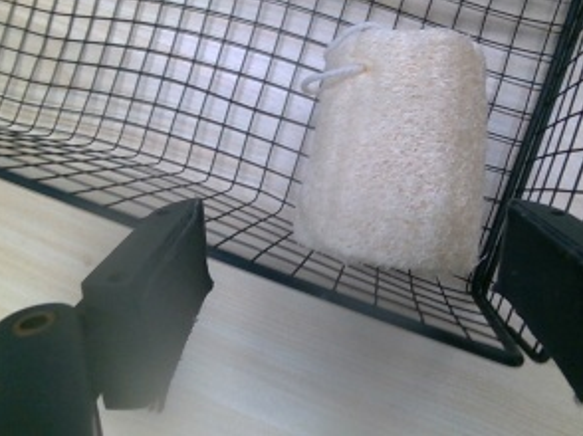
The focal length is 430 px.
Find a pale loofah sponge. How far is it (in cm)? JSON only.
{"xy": [393, 173], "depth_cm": 13.3}
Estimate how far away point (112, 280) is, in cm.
6.6
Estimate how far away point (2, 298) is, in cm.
23.8
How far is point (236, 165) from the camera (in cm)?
21.1
